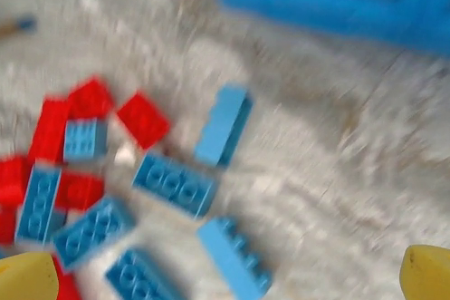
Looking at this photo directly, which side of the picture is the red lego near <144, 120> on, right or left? left
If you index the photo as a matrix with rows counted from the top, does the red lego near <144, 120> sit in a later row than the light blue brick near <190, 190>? no
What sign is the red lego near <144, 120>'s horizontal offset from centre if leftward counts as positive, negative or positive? positive
